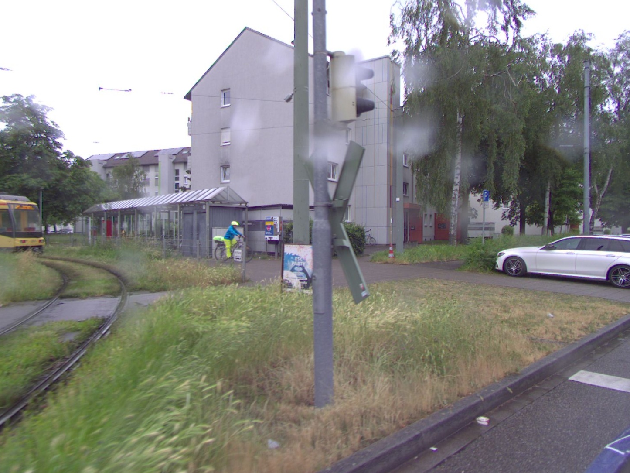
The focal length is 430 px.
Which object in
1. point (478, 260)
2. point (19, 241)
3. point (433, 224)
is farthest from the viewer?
point (433, 224)

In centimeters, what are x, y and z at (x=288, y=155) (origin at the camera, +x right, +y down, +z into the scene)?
(-175, -501, 2763)

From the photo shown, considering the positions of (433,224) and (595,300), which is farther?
(433,224)

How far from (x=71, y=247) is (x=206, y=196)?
26.5 ft

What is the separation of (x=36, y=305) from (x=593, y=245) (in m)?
15.2

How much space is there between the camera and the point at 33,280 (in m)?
9.72

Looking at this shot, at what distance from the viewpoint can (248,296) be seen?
721 cm

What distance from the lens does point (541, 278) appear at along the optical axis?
47.3 feet

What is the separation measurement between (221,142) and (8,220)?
14.5 metres

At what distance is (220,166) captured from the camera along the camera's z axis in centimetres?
3067

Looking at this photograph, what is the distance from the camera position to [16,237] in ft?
68.5

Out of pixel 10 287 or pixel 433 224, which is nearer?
pixel 10 287

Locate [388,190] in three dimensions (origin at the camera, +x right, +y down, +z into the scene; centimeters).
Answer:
(502, -305, 3063)

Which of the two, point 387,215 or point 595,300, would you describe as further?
point 387,215

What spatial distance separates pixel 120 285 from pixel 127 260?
6.04 m

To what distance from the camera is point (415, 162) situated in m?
22.0

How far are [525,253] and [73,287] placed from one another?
13.9m

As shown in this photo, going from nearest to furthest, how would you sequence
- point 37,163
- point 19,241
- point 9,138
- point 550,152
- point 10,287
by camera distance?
1. point 10,287
2. point 19,241
3. point 550,152
4. point 9,138
5. point 37,163

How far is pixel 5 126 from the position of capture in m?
33.7

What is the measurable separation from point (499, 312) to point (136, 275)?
922 centimetres

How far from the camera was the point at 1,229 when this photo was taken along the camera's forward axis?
21.0 m

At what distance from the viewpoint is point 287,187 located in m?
27.7

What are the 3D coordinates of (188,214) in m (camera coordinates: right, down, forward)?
(-6.18, -1.04, 20.62)
